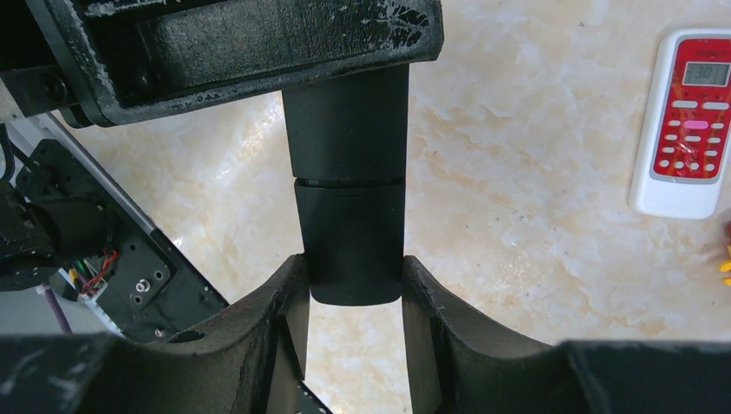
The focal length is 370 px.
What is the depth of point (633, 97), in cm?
28.3
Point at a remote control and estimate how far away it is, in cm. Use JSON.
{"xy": [681, 129], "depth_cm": 26.5}
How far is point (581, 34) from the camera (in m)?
0.284
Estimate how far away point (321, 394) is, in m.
0.373
